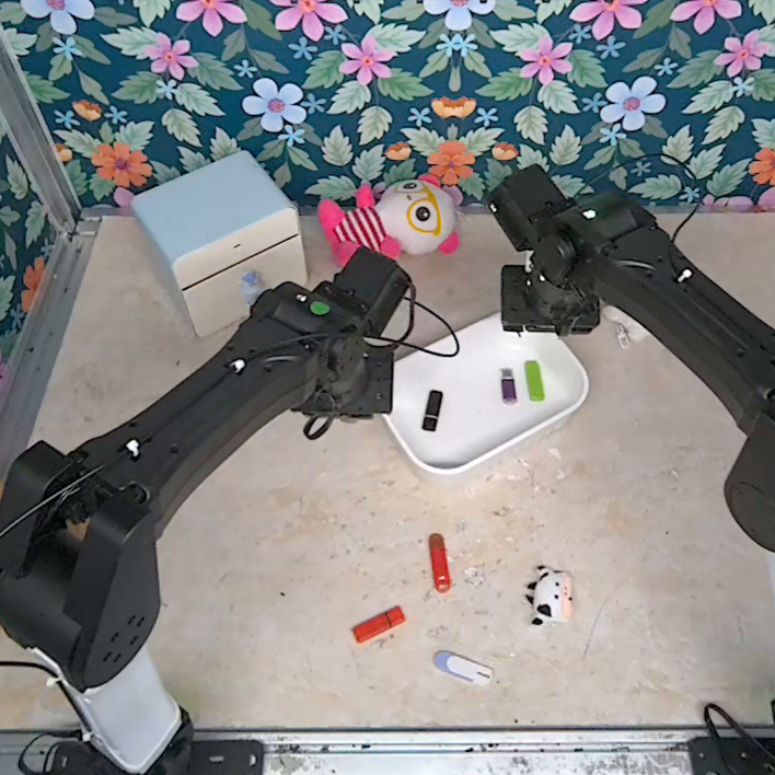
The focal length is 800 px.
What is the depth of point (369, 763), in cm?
76.7
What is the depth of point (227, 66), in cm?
107.7
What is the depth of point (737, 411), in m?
0.572
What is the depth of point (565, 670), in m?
0.823
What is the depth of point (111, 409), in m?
1.022
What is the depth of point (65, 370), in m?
1.053
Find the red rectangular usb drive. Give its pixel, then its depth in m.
(391, 619), 0.849 m
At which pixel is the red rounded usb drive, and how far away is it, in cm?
(437, 543), 90.1 cm
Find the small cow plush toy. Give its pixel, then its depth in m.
(551, 596), 0.843 m
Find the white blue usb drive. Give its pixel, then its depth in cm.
(450, 662), 81.9 cm
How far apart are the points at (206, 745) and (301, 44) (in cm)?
81.0
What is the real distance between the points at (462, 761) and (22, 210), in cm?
91.9
